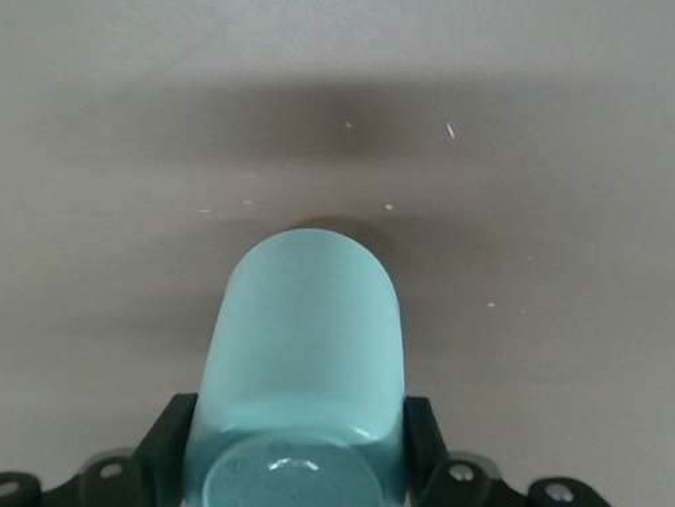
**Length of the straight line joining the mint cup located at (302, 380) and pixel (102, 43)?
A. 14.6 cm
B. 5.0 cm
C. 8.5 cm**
A.

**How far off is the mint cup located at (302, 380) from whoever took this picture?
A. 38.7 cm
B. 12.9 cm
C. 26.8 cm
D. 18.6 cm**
B.

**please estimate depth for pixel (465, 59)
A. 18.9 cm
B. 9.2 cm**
A.

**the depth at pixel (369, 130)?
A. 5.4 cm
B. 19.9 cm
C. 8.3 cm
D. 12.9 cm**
B.

